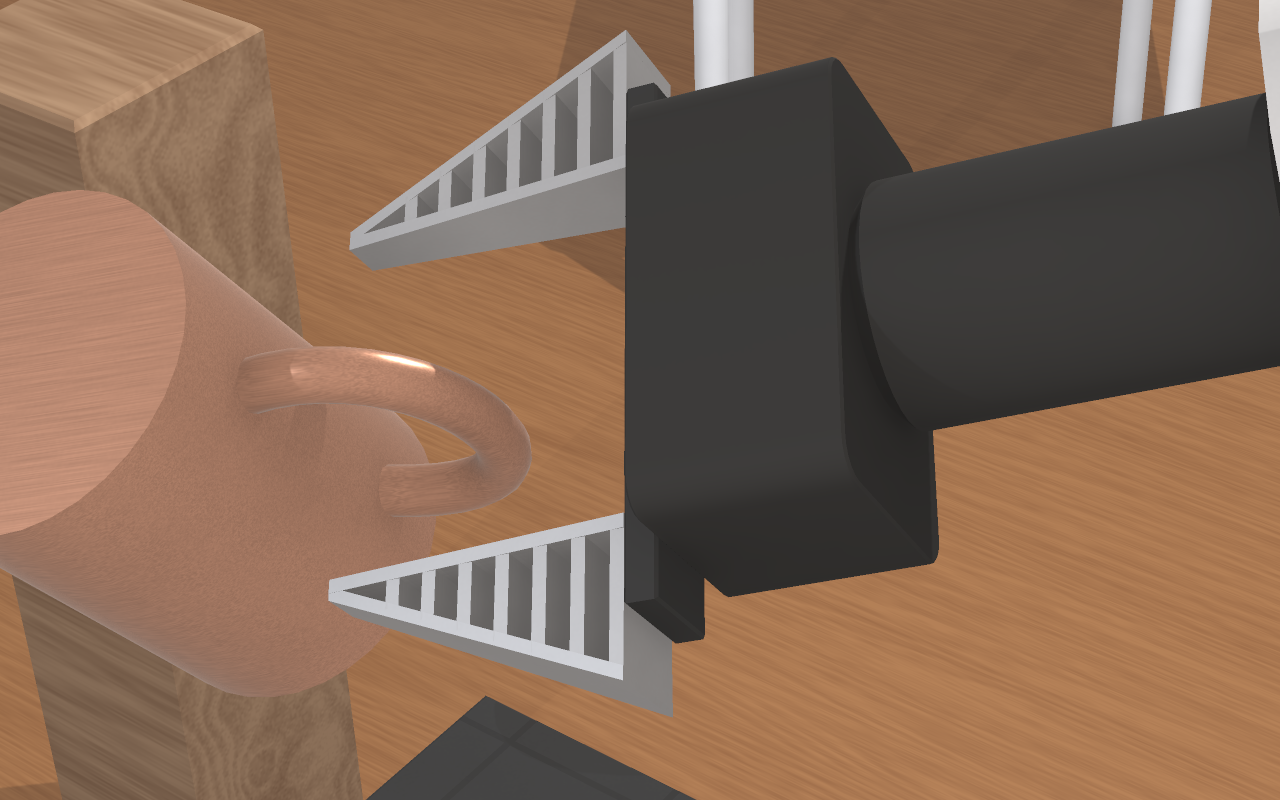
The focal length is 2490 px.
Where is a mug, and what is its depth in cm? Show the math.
Location: (211, 451)
Endpoints: (113, 630), (276, 318)
Apparent size = √((276 − 113)² + (630 − 318)²) = 352 px
Real size ≈ 6.4 cm
Depth = focal length × real size / apparent size = 2490 × 6.4 / 352 = 45.3 cm
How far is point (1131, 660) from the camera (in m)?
1.817
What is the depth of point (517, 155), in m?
0.449
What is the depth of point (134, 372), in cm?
41.7
